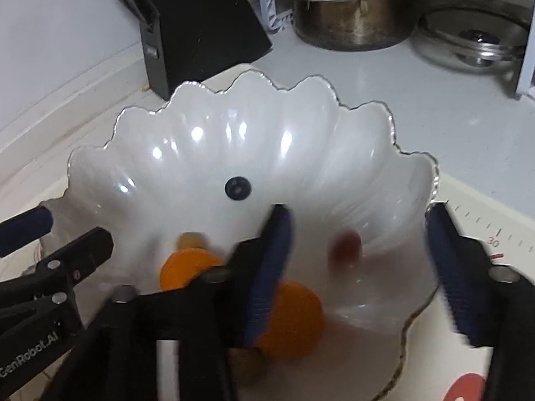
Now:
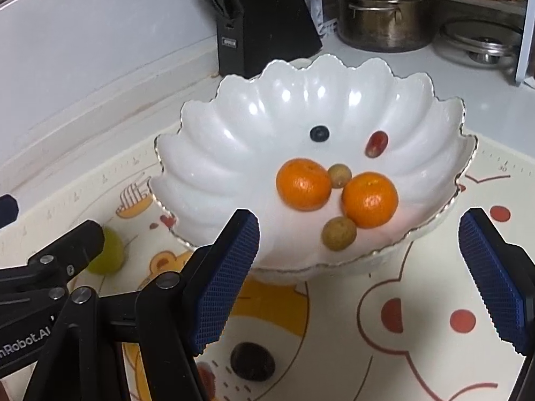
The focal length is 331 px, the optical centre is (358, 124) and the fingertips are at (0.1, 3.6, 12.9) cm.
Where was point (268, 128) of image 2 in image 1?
[176, 178]
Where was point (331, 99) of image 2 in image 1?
[257, 137]
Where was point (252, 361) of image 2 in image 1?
out of view
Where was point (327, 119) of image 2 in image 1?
[251, 166]
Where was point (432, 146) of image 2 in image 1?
[389, 227]
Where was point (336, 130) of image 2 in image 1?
[262, 182]
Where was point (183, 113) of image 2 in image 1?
[70, 165]
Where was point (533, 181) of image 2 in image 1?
out of view
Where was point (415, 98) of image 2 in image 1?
[367, 142]
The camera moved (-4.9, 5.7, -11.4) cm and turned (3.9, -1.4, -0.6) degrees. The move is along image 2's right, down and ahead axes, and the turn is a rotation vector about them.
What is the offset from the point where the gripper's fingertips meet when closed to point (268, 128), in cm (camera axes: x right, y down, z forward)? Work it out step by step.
Match in image 1: (176, 178)
Lens distortion: too large to triangulate
Estimated depth ≈ 37.3 cm
Right of the camera ≈ -10.4 cm
Down from the camera ≈ 0.4 cm
From the fingertips = (right, down, depth) - fingertips = (-10.4, 0.4, 37.3) - (0.1, 3.6, 12.9) = (-10.5, -3.2, 24.4) cm
Would the fingertips close on that exact spot? no
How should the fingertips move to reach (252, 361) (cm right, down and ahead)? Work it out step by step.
Match in image 1: out of view, so can't triangulate
Estimated depth ≈ 16.0 cm
Right of the camera ≈ -6.6 cm
Down from the camera ≈ 14.8 cm
From the fingertips = (right, down, depth) - fingertips = (-6.6, 14.8, 16.0) - (0.1, 3.6, 12.9) = (-6.7, 11.2, 3.1) cm
Would the fingertips close on that exact spot? no
